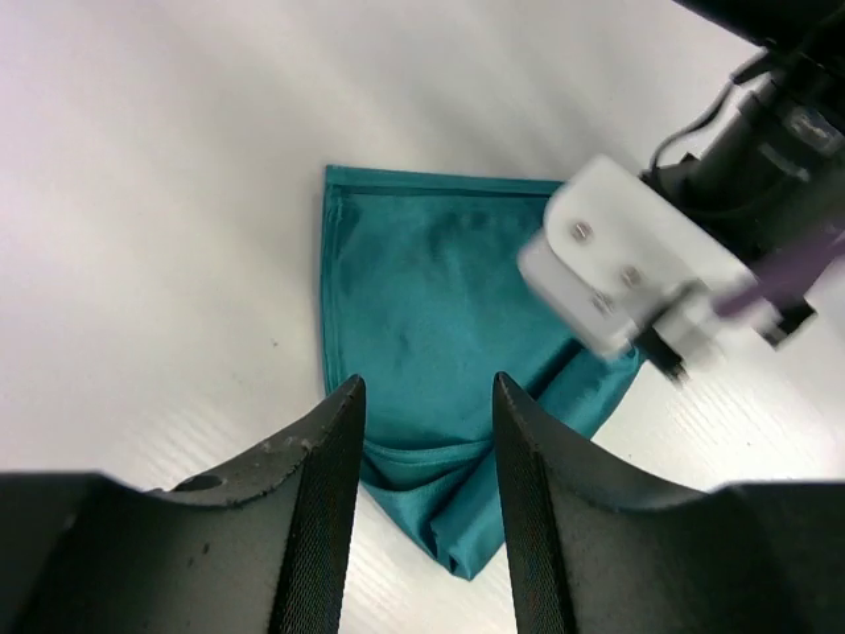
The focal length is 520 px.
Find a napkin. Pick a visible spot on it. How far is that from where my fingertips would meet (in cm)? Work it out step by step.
Where the fingertips would meet: pixel (424, 384), depth ≈ 14.9 cm
Napkin: pixel (423, 304), depth ≈ 27.4 cm
Ahead = object depth - fingertip depth = 27.4 - 14.9 = 12.5 cm
Right of the fingertips ≈ -0.2 cm
Down from the fingertips ≈ -2.6 cm
Straight-line distance = √(ahead² + right² + down²) = √(12.5² + (-0.2)² + (-2.6)²) = 12.8 cm
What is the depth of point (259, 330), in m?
0.25
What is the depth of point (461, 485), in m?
0.28
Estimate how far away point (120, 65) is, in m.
0.23
